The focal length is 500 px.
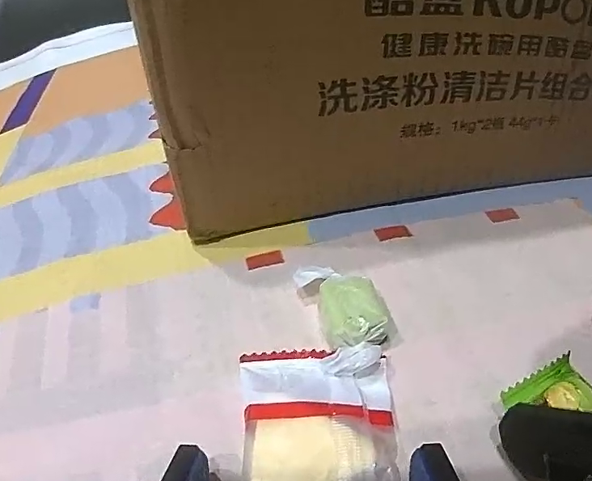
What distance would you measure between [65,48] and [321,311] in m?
0.487

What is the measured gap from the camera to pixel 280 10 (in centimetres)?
13.6

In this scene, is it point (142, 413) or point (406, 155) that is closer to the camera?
point (142, 413)

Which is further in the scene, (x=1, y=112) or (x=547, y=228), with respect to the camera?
(x=1, y=112)

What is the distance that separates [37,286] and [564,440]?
189mm

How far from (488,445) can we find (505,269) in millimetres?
72

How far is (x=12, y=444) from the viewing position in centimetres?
12.9

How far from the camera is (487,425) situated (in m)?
0.124

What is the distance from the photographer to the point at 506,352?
0.467 ft

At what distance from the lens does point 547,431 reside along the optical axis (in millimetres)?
93

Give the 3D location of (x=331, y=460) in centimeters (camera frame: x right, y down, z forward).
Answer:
(0.9, 5.2, 11.1)

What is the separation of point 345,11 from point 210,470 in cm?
13.8

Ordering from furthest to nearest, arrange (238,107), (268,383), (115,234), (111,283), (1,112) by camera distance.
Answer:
(1,112) → (115,234) → (111,283) → (238,107) → (268,383)

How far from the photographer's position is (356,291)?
0.153m

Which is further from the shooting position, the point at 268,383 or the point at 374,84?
the point at 374,84

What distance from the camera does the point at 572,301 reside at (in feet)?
0.512

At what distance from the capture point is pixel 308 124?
166 mm

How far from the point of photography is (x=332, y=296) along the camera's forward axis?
152 millimetres

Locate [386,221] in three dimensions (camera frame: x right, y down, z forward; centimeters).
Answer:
(3.5, -0.8, 19.4)

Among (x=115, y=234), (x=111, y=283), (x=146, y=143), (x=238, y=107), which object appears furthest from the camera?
(x=146, y=143)

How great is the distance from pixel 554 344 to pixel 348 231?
0.285 ft

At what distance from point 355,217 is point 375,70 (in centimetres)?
6.2

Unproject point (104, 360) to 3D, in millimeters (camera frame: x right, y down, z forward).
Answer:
(-63, 38, 152)
